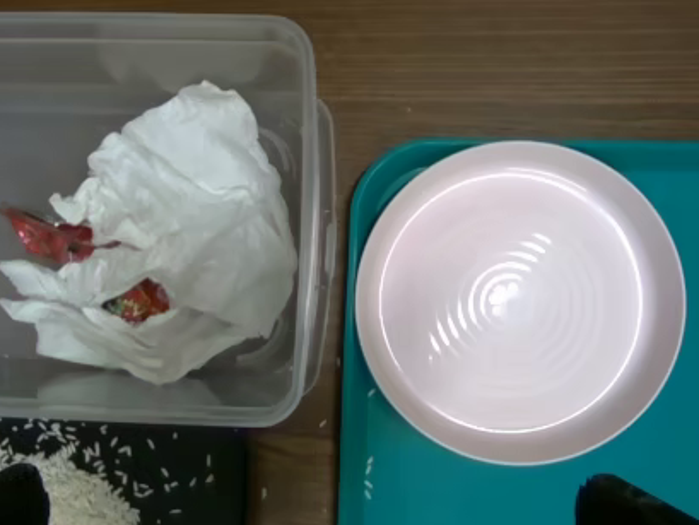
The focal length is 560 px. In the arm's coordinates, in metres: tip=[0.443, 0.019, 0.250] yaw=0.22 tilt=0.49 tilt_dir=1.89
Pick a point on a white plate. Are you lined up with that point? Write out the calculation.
White plate: at (520, 291)
Spot straight below the gripper: (333, 367)
Error right in the image ≈ 0.112 m
Error up in the image ≈ 0.048 m
Image right, in the arm's axes = (cos(yaw), sin(yaw)) = (cos(0.22), sin(0.22)) = (0.976, 0.218)
Image up, in the arm's axes = (-sin(yaw), cos(yaw)) = (-0.218, 0.976)
Move = error right * image right + error up * image up = 0.112 * (0.976, 0.218) + 0.048 * (-0.218, 0.976) = (0.099, 0.071) m
New position = tip + move = (0.443, 0.019) + (0.099, 0.071) = (0.542, 0.090) m
Length of the move = sqrt(0.099^2 + 0.071^2) = 0.122 m
Lined up (within 0.02 m)? 0.122 >= 0.02, so no
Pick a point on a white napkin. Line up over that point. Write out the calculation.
White napkin: at (178, 197)
Spot straight below the gripper: (333, 367)
Error right in the image ≈ -0.090 m
Error up in the image ≈ 0.100 m
Image right, in the arm's axes = (cos(yaw), sin(yaw)) = (cos(0.22), sin(0.22)) = (0.976, 0.218)
Image up, in the arm's axes = (-sin(yaw), cos(yaw)) = (-0.218, 0.976)
Move = error right * image right + error up * image up = -0.090 * (0.976, 0.218) + 0.100 * (-0.218, 0.976) = (-0.110, 0.078) m
New position = tip + move = (0.443, 0.019) + (-0.110, 0.078) = (0.333, 0.097) m
Length of the move = sqrt((-0.110)^2 + 0.078^2) = 0.135 m
Lined up before the move (within 0.02 m)? 0.135 >= 0.02, so no
